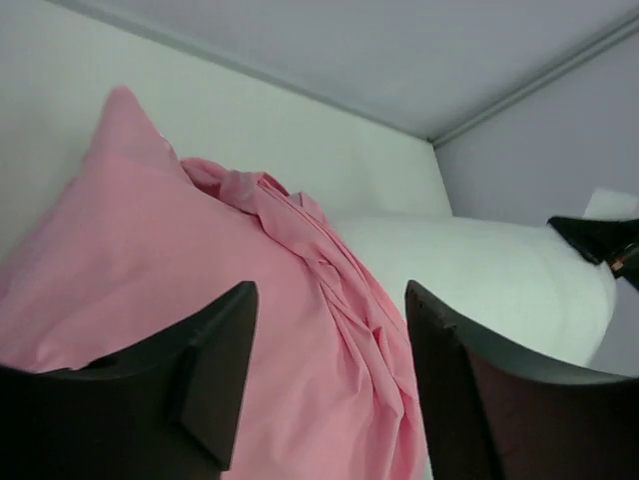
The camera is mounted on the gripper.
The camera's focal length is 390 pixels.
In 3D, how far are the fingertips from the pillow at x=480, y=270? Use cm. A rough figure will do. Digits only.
27

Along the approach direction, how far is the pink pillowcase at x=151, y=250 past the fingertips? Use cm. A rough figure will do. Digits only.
7

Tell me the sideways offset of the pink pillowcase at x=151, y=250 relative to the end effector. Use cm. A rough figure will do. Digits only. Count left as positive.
+11

